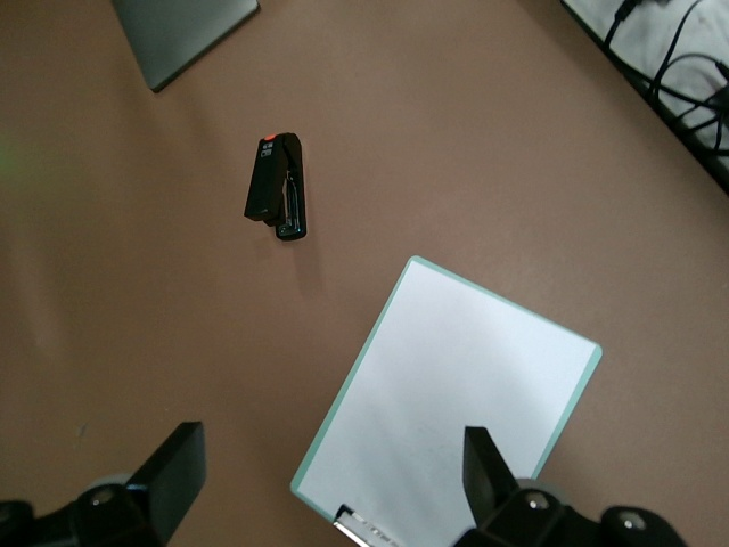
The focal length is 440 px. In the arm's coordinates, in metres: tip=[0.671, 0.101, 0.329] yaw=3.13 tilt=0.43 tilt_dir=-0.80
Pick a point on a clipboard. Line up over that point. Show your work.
Clipboard: at (453, 358)
Where the gripper would land: (450, 383)
Error right in the image ~ 0.005 m
Error up in the image ~ 0.026 m
Image right, in the arm's axes = (cos(yaw), sin(yaw)) = (cos(3.13), sin(3.13)) = (-1.000, 0.012)
Image up, in the arm's axes = (-sin(yaw), cos(yaw)) = (-0.012, -1.000)
Move = error right * image right + error up * image up = 0.005 * (-1.000, 0.012) + 0.026 * (-0.012, -1.000) = (-0.005, -0.026) m
New position = tip + move = (0.671, 0.101) + (-0.005, -0.026) = (0.666, 0.075) m
Distance to move = sqrt((-0.005)**2 + (-0.026)**2) = 0.026 m
Lined up to begin with (within 0.02 m)? 0.026 >= 0.02, so no
